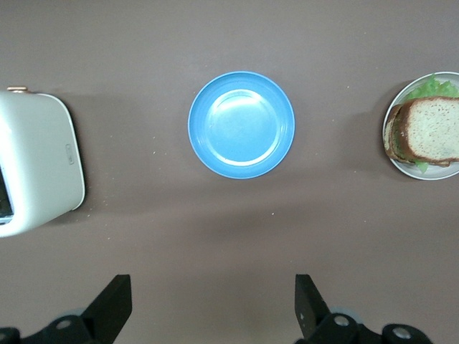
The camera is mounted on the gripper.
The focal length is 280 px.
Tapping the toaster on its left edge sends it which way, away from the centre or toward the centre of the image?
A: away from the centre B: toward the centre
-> B
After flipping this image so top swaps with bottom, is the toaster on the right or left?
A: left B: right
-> A
